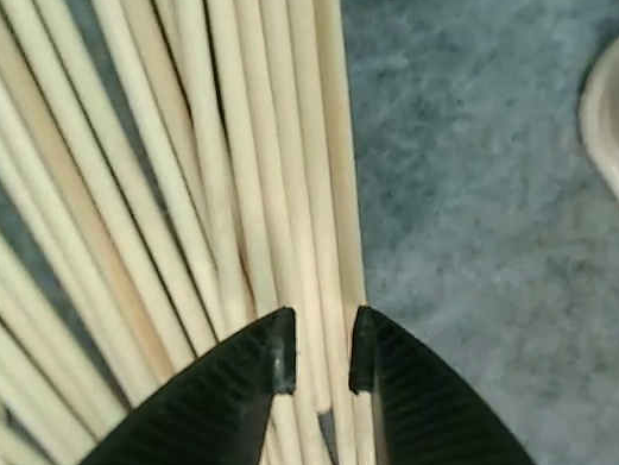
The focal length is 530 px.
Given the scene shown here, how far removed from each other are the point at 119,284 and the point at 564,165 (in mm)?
112

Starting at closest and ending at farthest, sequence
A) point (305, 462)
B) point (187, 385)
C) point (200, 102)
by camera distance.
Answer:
point (187, 385)
point (200, 102)
point (305, 462)

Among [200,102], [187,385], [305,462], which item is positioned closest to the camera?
[187,385]

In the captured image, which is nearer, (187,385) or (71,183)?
(187,385)

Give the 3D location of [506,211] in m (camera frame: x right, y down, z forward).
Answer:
(0.048, -0.005, 0.130)

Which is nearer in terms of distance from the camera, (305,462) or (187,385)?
(187,385)

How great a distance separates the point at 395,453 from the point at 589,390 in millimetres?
86

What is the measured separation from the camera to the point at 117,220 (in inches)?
5.09

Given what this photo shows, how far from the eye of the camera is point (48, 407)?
140mm

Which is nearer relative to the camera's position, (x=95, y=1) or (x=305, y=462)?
(x=95, y=1)

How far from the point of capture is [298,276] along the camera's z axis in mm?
133

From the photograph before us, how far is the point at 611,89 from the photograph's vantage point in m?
0.12

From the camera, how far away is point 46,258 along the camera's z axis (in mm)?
136

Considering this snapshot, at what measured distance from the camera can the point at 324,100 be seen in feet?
0.40

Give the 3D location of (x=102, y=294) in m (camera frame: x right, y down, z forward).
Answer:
(-0.050, 0.015, 0.134)

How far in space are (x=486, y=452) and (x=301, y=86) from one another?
0.08m

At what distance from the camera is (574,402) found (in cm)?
14.4

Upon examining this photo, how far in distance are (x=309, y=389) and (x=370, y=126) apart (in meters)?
0.07

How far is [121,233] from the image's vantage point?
130 millimetres

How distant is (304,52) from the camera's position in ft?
0.40

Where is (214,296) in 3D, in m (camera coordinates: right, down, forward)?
(-0.024, 0.016, 0.134)

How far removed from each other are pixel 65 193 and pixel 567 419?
0.466 feet
